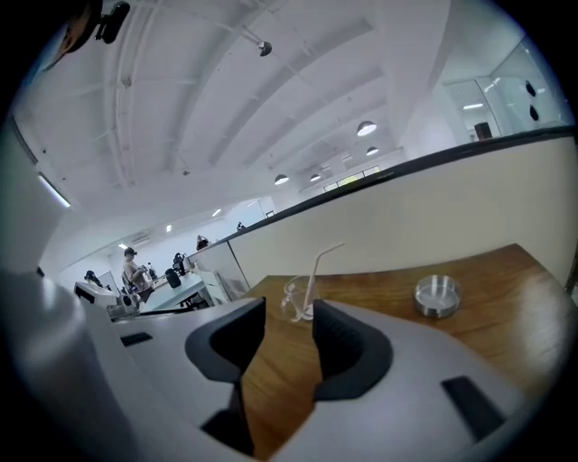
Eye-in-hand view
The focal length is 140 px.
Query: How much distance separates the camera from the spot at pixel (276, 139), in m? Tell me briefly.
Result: It's about 3.9 m away.
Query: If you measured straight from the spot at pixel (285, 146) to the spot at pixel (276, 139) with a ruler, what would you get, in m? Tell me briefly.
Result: Estimated: 0.6 m.
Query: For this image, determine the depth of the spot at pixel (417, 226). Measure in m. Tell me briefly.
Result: Somewhere near 0.3 m.
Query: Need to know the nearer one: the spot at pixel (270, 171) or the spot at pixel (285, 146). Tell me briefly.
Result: The spot at pixel (285, 146), I think.
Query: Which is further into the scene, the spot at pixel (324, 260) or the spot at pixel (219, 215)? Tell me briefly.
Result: The spot at pixel (219, 215) is further.
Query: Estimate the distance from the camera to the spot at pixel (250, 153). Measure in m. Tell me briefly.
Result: 4.2 m, roughly.
